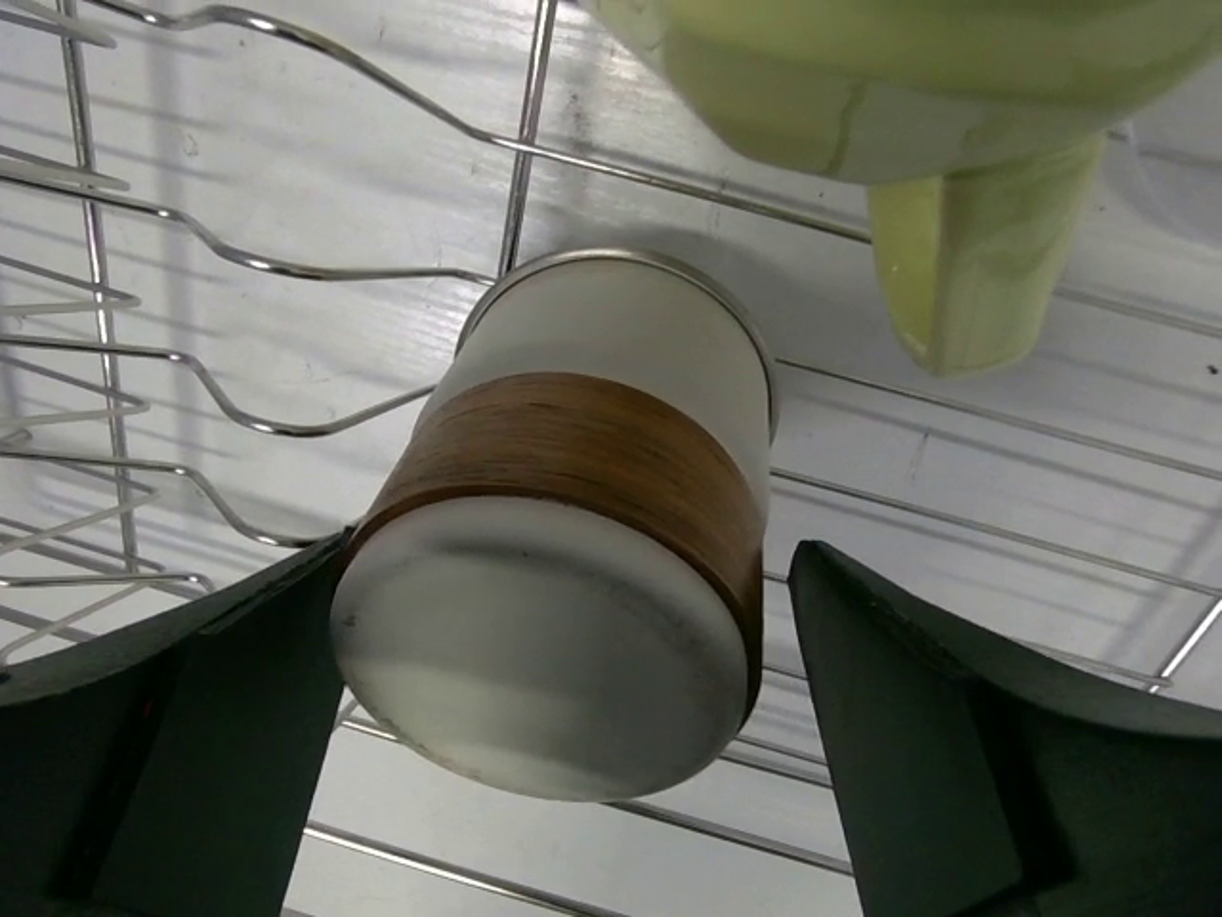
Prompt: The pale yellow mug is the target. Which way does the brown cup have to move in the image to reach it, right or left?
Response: right

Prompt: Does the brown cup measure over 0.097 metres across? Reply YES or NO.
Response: NO

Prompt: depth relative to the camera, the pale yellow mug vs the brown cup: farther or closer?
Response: closer

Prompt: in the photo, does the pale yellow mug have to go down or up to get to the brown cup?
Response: down

